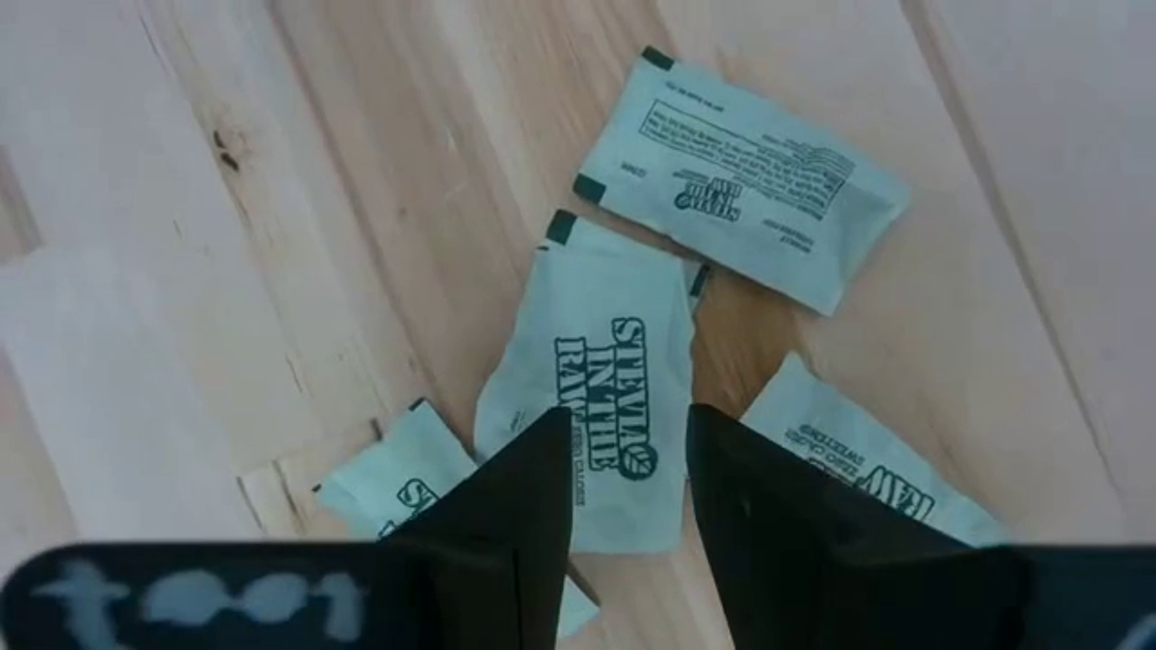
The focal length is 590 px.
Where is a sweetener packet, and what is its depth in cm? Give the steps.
Pixel: (596, 360)
Edges: (572, 549), (595, 252)
Span in pixels = √((595 - 572)² + (549 - 252)²) = 298 px
Actual span ≈ 6.1 cm
Depth = focal length · actual span / span in pixels = 590 · 6.1 / 298 = 12.1 cm
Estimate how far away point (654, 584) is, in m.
0.124
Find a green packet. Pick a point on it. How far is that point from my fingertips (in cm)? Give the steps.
Where the fingertips would meet: pixel (636, 432), depth ≈ 11.0 cm
Green packet: pixel (708, 165), depth ≈ 11.7 cm
Forward = object depth - fingertip depth = 11.7 - 11.0 = 0.7 cm
Right of the fingertips ≈ 1.5 cm
Down from the fingertips ≈ -5.2 cm
Distance = √(forward² + right² + down²) = √(0.7² + 1.5² + (-5.2)²) = 5.5 cm
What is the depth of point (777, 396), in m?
0.117
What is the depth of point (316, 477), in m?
0.132
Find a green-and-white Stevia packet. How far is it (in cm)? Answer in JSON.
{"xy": [801, 414], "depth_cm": 11.6}
